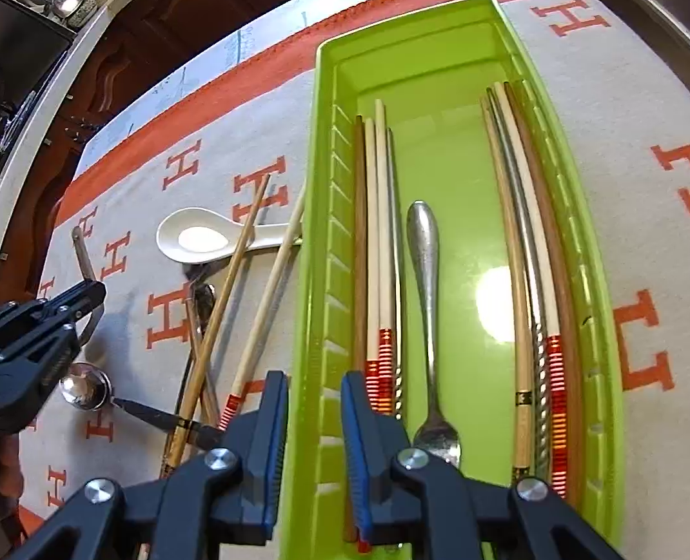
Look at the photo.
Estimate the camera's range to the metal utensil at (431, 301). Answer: ~7 inches
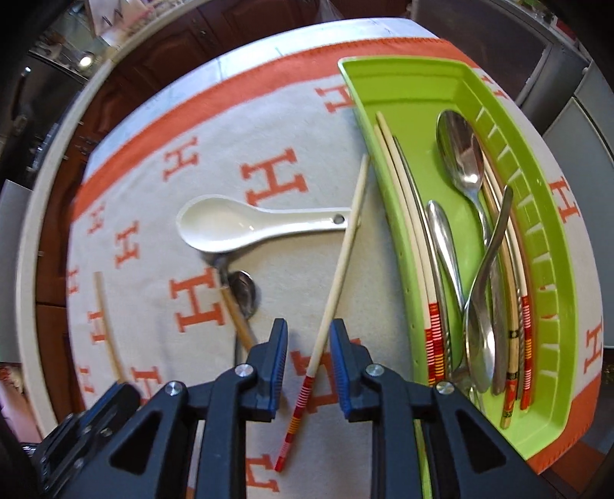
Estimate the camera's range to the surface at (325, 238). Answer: ~6 inches
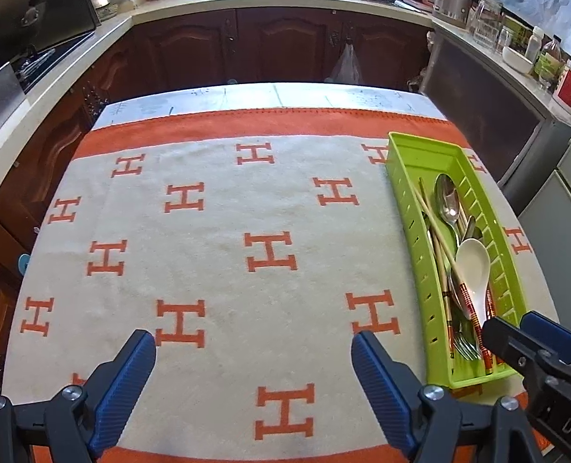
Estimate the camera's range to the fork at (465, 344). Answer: ~9 inches
